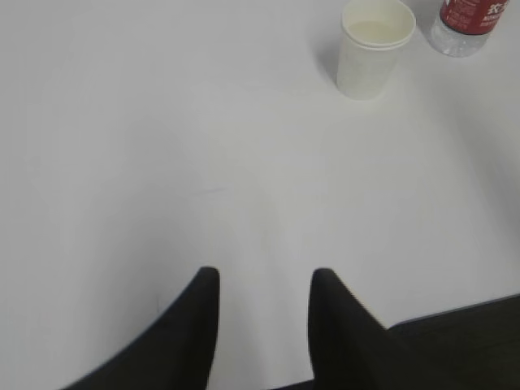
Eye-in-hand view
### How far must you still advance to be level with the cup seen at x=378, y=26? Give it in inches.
12.4 in

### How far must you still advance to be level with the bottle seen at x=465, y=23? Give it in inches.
14.2 in

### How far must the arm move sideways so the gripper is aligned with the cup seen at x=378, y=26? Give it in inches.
4.3 in right

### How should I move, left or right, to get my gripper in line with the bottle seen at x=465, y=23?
right

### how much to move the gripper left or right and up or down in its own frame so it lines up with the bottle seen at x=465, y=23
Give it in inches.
8.4 in right, 3.0 in up

